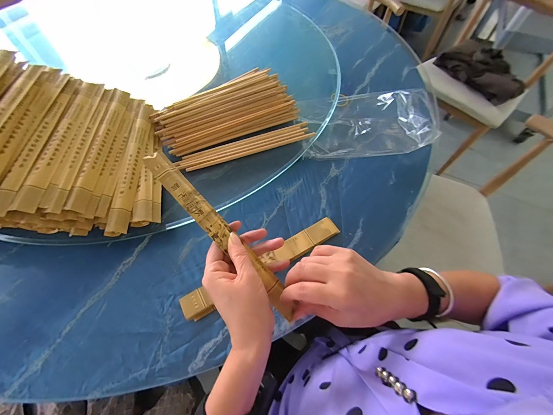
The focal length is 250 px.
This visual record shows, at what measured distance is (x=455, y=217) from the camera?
0.794m

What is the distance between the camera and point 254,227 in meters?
0.437

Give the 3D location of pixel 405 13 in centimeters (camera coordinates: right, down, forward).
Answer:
(95.9, -143.6, 186.5)

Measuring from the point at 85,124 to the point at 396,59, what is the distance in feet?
2.460

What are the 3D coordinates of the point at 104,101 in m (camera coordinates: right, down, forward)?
(-0.307, -0.189, 0.449)

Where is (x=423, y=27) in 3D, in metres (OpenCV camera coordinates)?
(1.145, -1.401, 1.965)

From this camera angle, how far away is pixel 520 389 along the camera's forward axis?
18.1cm

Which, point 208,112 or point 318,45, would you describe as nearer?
point 208,112

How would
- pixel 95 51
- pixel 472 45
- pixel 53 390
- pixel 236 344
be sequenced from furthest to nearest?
pixel 95 51 → pixel 472 45 → pixel 53 390 → pixel 236 344

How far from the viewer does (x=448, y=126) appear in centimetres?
154.8

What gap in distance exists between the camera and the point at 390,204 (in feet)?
1.538

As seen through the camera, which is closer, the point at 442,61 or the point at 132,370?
the point at 132,370

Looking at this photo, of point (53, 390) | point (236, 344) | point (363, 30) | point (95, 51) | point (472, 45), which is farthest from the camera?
point (95, 51)

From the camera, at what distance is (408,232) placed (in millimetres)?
762

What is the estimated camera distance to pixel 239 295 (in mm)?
253

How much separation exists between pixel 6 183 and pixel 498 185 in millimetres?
1143

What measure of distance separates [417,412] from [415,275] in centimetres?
14.9

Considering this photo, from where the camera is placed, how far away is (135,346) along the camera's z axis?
1.129ft

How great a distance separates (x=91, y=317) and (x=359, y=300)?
0.373 metres

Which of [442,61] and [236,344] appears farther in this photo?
[442,61]

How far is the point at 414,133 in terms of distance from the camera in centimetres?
50.9

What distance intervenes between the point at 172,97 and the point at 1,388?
5.782ft

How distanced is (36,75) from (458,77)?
145.4cm
